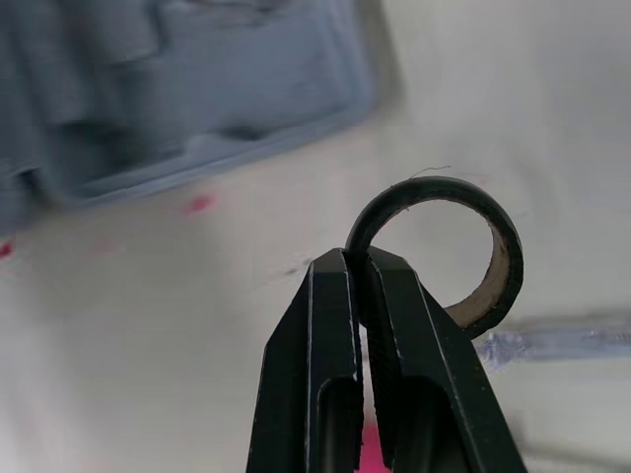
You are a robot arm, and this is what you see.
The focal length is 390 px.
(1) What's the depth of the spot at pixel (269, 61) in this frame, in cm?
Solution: It's 13.9 centimetres away.
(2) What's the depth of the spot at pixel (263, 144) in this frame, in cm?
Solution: It's 13.6 centimetres away.
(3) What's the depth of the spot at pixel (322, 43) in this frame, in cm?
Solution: It's 13.5 centimetres away.
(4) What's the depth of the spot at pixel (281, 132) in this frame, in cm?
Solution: It's 13.7 centimetres away.
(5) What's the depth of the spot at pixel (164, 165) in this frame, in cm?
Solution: It's 13.4 centimetres away.
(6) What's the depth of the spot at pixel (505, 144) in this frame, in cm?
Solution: It's 14.7 centimetres away.
